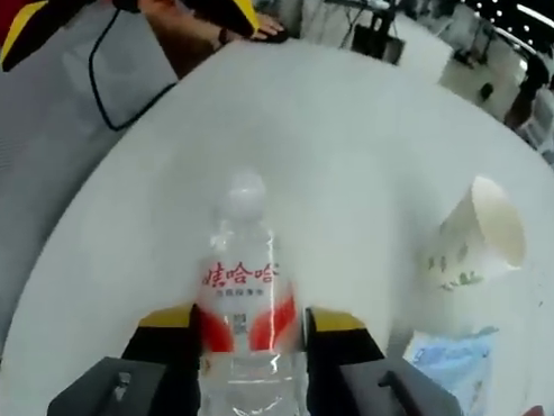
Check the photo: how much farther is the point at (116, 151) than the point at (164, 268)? About 5.9 centimeters
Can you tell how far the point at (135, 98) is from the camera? About 25.0 centimeters
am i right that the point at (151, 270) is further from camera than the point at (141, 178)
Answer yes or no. No
